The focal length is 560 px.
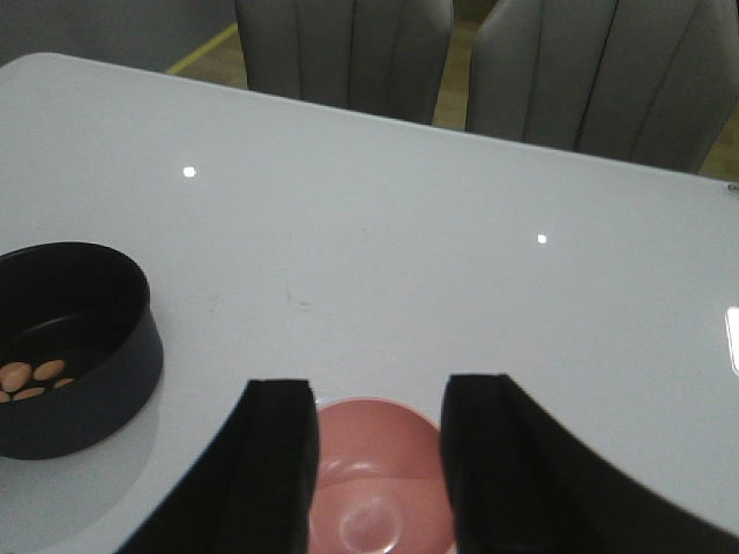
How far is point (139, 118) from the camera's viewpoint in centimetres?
88.6

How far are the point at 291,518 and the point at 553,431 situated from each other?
0.140 feet

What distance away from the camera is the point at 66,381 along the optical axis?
0.492 metres

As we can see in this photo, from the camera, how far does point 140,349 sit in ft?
1.476

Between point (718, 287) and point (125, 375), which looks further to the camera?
point (718, 287)

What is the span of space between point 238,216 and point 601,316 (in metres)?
0.431

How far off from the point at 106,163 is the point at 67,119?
0.526 ft

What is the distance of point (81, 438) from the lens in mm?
437

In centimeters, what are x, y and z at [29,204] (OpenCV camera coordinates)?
(-43.1, -7.5, 71.3)

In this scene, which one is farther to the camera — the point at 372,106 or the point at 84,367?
the point at 372,106

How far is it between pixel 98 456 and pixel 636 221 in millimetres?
627

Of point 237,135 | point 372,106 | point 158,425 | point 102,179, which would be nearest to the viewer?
point 158,425

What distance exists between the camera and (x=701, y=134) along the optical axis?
0.973 m

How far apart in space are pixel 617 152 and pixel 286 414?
1143 mm

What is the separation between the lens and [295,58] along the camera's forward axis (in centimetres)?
122.3

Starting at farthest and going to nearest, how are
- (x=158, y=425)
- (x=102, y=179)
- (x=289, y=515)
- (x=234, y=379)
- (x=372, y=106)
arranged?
(x=372, y=106) > (x=102, y=179) > (x=234, y=379) > (x=158, y=425) > (x=289, y=515)

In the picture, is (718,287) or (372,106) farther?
(372,106)

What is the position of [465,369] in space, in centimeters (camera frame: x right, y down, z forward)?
(8.5, 9.7, 52.2)

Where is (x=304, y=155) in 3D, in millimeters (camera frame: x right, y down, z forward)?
(-100, -157, 809)

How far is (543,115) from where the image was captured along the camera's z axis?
112.7cm

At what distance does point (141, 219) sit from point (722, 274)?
26.42 inches

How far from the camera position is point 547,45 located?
1061 mm

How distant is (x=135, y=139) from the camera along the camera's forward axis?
84.0 centimetres
